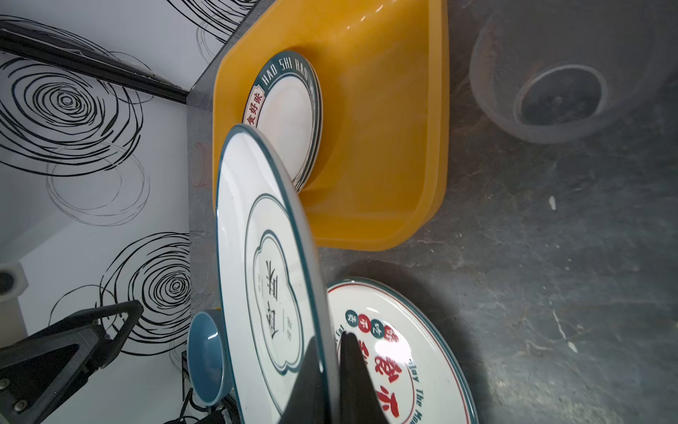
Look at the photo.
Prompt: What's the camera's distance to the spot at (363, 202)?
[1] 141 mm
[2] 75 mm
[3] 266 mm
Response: 3

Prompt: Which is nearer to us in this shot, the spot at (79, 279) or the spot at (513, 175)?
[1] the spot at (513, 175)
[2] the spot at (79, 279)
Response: 1

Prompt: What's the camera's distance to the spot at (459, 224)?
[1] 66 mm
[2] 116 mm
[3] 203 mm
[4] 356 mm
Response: 3

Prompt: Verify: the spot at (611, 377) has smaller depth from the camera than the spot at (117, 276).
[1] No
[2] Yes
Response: 2

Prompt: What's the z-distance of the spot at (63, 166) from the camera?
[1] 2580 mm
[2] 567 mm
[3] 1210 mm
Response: 2

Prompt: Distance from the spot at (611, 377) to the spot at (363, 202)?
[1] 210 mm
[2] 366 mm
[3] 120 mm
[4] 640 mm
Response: 1

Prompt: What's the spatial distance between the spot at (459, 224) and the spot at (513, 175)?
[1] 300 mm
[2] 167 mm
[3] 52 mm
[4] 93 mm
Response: 3

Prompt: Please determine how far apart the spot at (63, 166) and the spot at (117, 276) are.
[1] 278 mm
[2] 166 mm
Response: 1

